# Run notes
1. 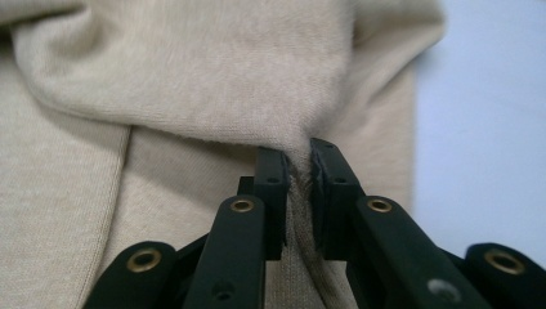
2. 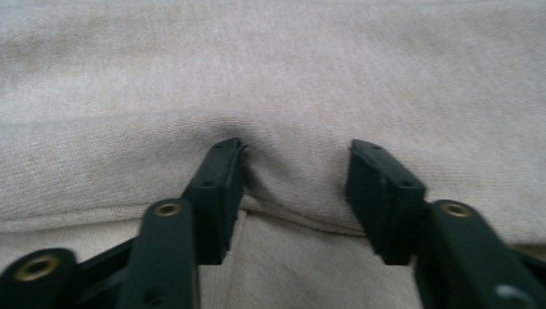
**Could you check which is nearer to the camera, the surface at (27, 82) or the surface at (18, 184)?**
The surface at (18, 184).

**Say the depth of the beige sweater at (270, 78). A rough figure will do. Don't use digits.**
Sixteen centimetres.

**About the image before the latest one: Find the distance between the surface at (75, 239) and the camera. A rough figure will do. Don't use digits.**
Eleven centimetres.

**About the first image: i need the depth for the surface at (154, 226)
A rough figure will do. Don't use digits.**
Twelve centimetres.

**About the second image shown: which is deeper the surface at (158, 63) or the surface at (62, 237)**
The surface at (158, 63).

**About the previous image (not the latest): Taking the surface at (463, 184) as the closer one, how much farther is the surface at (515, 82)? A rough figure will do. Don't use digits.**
Four centimetres.

